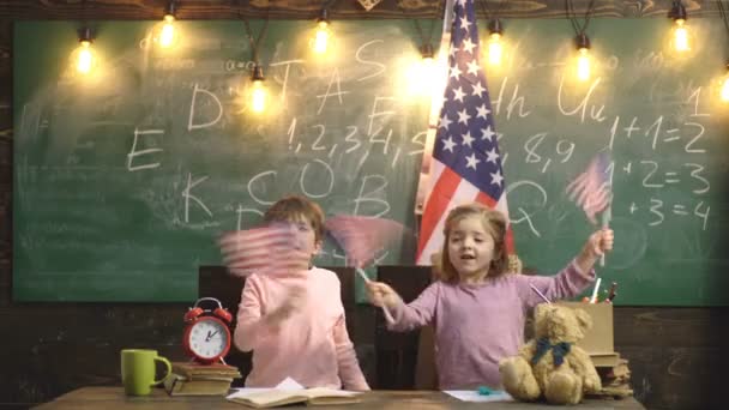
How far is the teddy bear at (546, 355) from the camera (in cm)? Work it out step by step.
Endpoints: (501, 377), (600, 377)
Real size ≈ 23.3 cm
Size in pixels = 600 - 501 = 99 px
Focal length ≈ 1020 px
Distance from the camera = focal length × real size / size in pixels = 1020 × 23.3 / 99 = 240.1 cm
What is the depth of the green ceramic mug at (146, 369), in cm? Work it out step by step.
Endpoints: (120, 370), (172, 370)
Real size ≈ 12.6 cm
Size in pixels = 172 - 120 = 52 px
Distance from the camera = focal length × real size / size in pixels = 1020 × 12.6 / 52 = 247.2 cm
